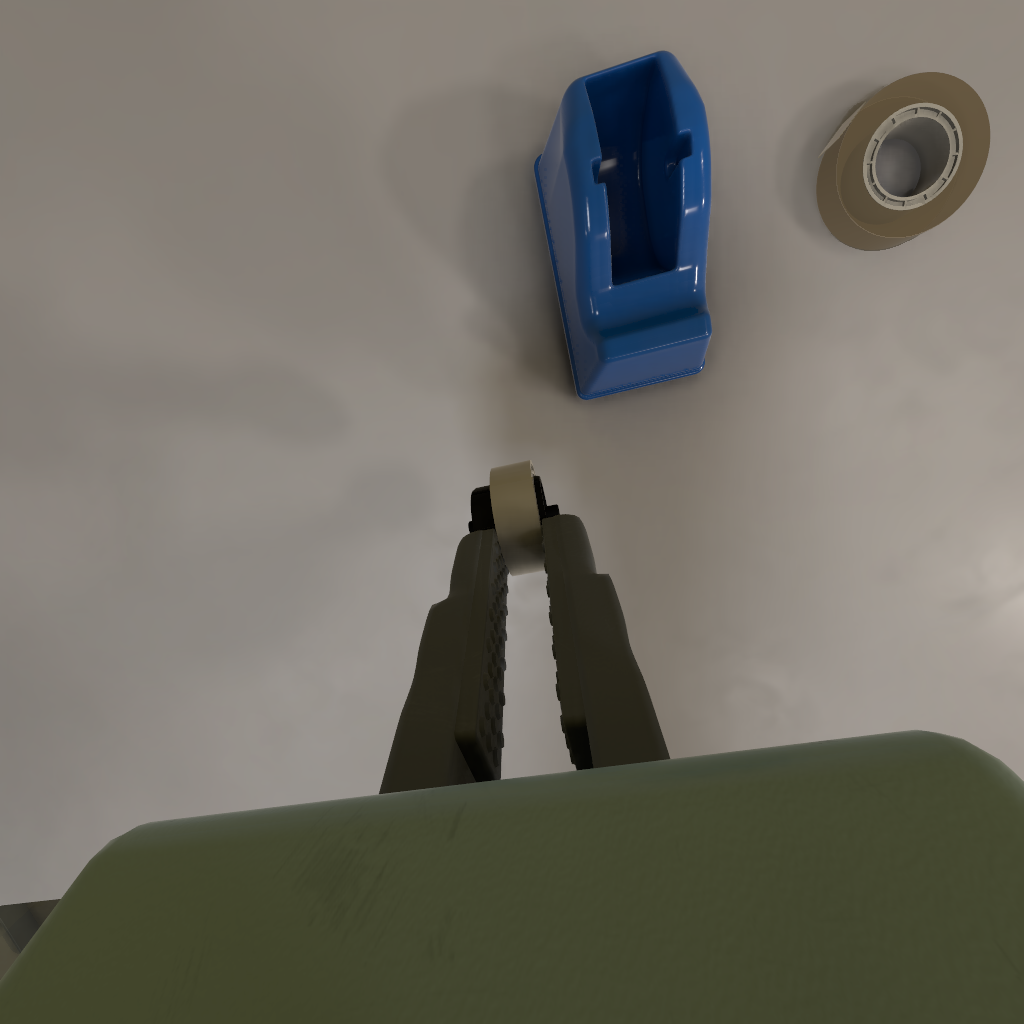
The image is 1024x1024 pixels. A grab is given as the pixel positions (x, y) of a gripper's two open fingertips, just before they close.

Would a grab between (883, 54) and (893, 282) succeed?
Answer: Yes

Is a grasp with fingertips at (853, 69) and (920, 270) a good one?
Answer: Yes

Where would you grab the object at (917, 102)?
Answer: [[846, 81], [930, 260]]

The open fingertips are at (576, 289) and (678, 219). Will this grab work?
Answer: No

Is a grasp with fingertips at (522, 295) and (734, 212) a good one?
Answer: Yes

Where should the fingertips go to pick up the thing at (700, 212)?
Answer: [[536, 282], [719, 228]]

